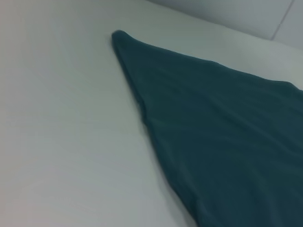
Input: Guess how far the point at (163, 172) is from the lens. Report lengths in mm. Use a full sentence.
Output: Relative to the camera, the point at (163, 172) sits at a depth of 370 millimetres.
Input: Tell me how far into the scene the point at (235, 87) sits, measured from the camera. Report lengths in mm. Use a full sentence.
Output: The point at (235, 87) lies at roughly 630 millimetres from the camera.
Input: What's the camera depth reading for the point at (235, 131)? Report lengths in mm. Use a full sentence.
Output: In this image, the depth of the point at (235, 131) is roughly 497 millimetres.
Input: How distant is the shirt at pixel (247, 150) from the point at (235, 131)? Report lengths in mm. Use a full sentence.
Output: Measured in 3D, the distance from the point at (235, 131) to the shirt at pixel (247, 150) is 37 millimetres.
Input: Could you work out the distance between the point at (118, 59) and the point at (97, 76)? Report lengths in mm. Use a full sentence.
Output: The distance of the point at (118, 59) from the point at (97, 76) is about 79 millimetres.
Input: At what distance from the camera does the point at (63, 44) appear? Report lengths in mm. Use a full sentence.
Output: The distance from the camera to the point at (63, 44) is 534 millimetres.
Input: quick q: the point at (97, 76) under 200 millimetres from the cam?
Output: No
